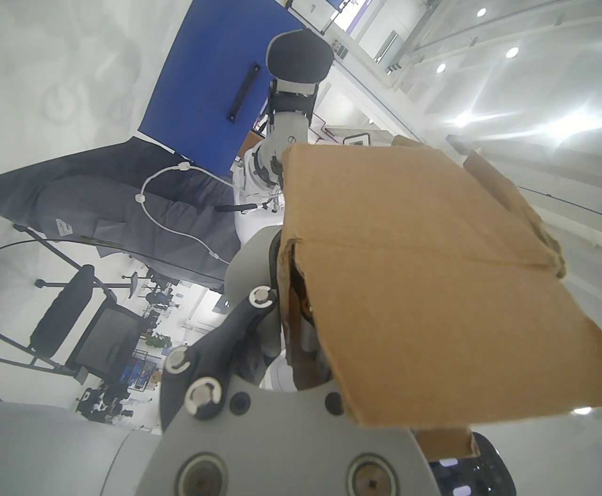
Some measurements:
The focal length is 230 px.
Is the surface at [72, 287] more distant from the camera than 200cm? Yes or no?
No.
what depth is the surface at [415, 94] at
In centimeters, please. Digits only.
569.3
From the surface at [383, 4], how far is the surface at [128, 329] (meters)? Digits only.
7.982
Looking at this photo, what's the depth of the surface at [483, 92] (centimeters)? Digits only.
419.6
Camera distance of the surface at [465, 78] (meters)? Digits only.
4.433
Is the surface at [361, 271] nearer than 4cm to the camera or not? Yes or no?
No.
